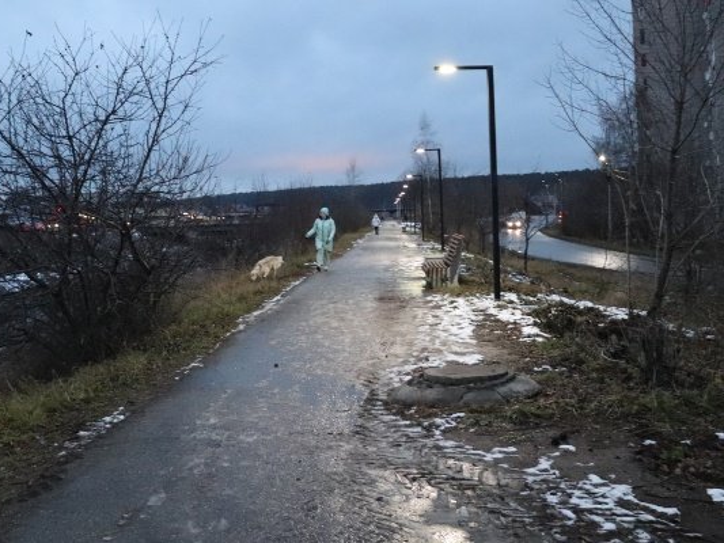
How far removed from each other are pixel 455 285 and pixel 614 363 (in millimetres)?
8794

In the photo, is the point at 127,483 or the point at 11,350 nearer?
the point at 127,483

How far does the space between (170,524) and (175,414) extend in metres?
2.47

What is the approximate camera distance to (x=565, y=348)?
331 inches

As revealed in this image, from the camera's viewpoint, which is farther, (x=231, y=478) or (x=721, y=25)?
(x=721, y=25)

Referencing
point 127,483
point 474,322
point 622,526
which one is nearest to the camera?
point 622,526

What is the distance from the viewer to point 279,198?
56.2 meters

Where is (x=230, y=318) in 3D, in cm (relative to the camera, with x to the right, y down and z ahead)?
(-223, 79, 1215)

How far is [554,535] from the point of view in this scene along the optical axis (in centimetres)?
371

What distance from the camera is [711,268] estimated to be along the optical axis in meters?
12.4

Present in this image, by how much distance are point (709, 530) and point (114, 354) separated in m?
7.75

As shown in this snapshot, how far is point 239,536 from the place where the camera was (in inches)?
147

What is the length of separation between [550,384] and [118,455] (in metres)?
3.92

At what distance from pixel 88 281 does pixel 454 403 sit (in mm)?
5485

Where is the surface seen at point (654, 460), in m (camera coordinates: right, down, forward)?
(1.91, 1.24, 4.75)

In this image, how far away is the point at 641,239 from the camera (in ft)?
49.9

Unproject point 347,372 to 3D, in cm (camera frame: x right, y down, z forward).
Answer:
(-17, 111, 790)

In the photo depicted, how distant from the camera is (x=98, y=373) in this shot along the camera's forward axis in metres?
7.88

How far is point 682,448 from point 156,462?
3.59 meters

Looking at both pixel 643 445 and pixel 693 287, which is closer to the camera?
pixel 643 445

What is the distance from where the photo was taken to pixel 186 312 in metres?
12.4

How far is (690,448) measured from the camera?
194 inches

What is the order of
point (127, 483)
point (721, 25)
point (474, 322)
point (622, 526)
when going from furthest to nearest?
point (474, 322) > point (721, 25) > point (127, 483) > point (622, 526)
